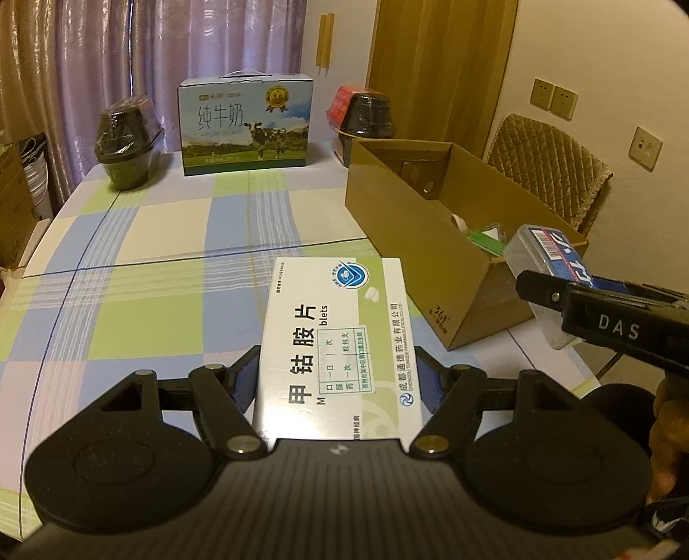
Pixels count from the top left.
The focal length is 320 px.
> As seen in the photo, which lies farther from the camera: the point at x=461, y=280 or the point at x=383, y=110?
the point at x=383, y=110
> how much farther is the point at x=179, y=53 compared to the point at x=237, y=148
In centimeters, please.
47.8 cm
> Where along the depth axis is the point at x=491, y=250, counting from the camera? In centimeters, please.
30.0 cm
> How do the point at x=393, y=409 and the point at x=480, y=495 compare, which is closer to the camera?
the point at x=480, y=495
> Next, the distance between the point at x=480, y=495 and the point at x=237, y=148. In centimeters, please.
67.5 cm
